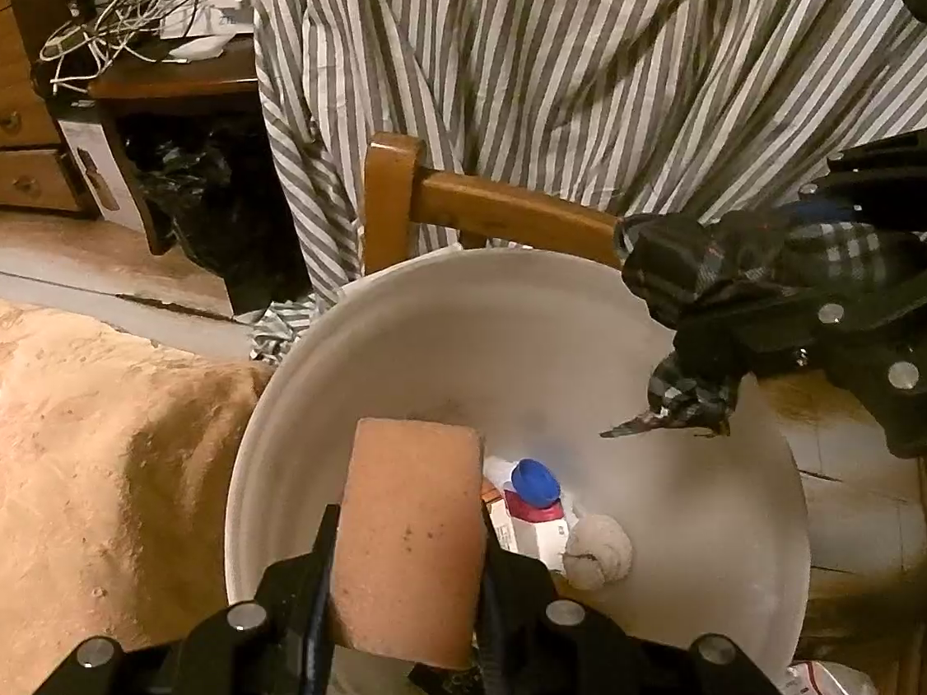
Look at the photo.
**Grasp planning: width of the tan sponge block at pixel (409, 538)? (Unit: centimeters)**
2.8

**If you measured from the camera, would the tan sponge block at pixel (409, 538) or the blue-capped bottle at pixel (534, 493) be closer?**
tan sponge block

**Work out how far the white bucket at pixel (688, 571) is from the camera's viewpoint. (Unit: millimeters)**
251

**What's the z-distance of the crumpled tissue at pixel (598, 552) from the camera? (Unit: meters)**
0.337

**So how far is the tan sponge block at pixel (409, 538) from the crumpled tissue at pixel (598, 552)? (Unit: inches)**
11.6

